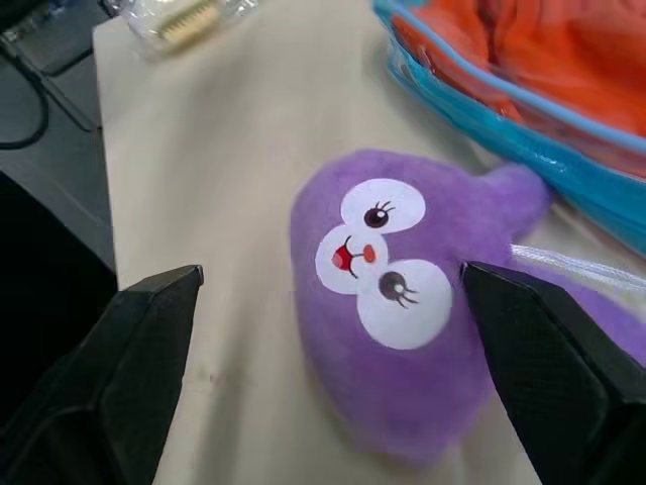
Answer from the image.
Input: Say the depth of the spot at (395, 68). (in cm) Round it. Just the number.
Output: 22
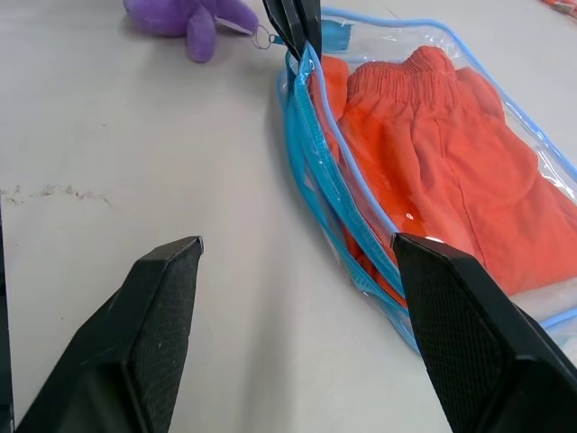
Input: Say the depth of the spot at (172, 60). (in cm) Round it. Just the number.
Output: 29
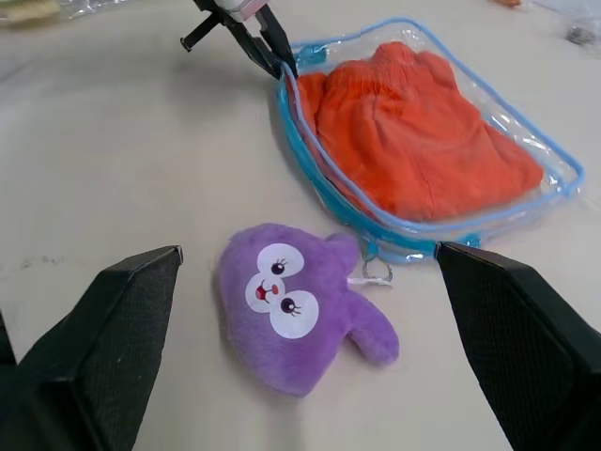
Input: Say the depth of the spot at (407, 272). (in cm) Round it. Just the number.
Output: 25
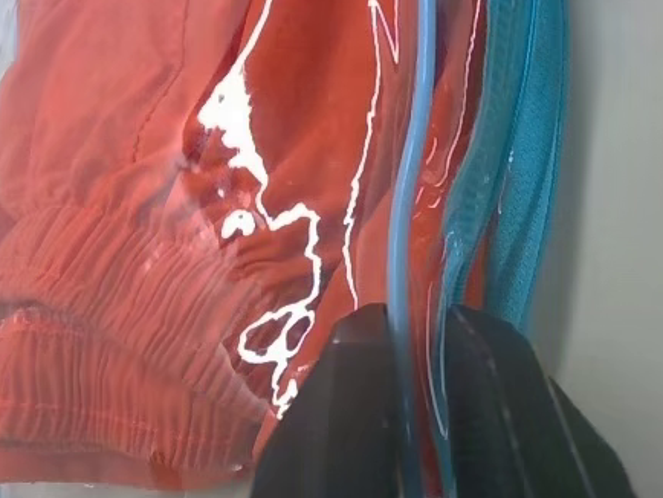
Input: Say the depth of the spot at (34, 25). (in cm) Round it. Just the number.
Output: 18
